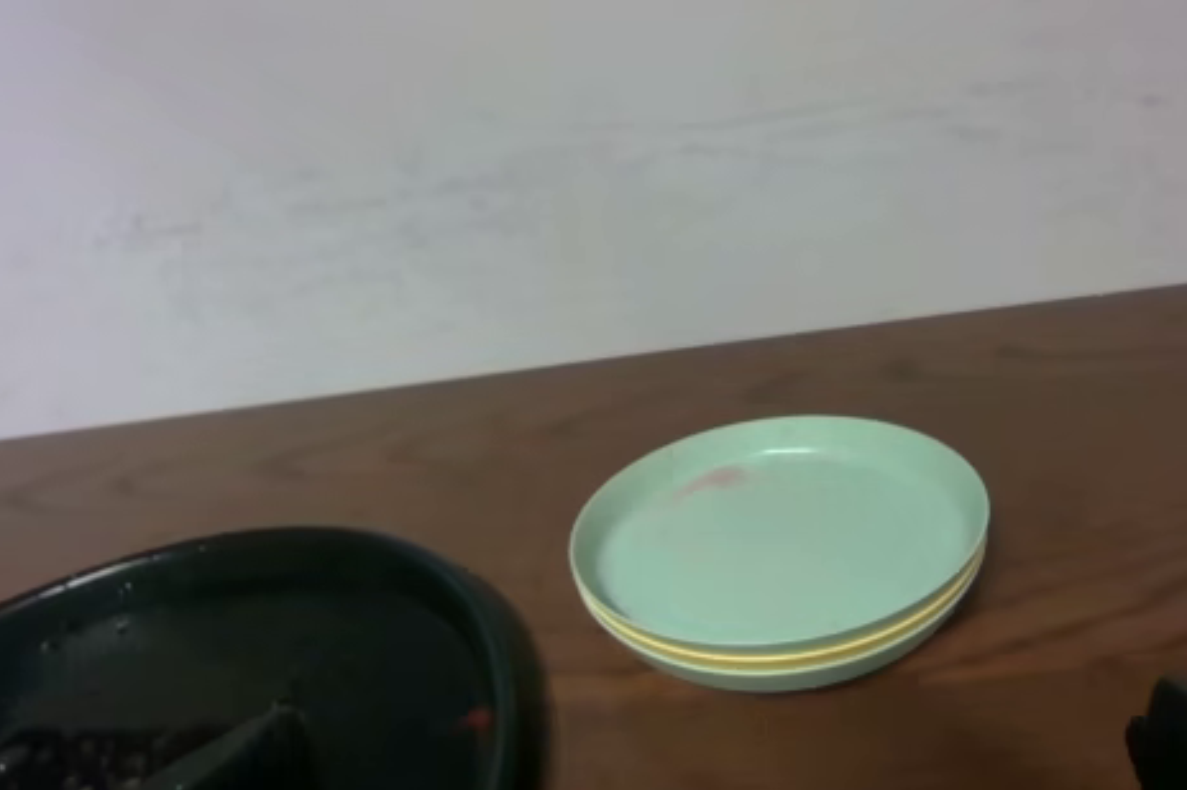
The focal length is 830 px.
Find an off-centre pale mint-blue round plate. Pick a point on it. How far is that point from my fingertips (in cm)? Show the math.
Where the fingertips would meet: at (704, 761), depth ≈ 9.5 cm
Off-centre pale mint-blue round plate: at (773, 535), depth ≈ 39.8 cm
Ahead = object depth - fingertip depth = 39.8 - 9.5 = 30.3 cm
Right of the fingertips ≈ 3.3 cm
Down from the fingertips ≈ 0.3 cm
Distance = √(ahead² + right² + down²) = √(30.3² + 3.3² + 0.3²) = 30.5 cm
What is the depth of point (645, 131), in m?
0.542
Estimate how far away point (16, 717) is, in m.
0.369
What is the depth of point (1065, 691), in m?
0.301
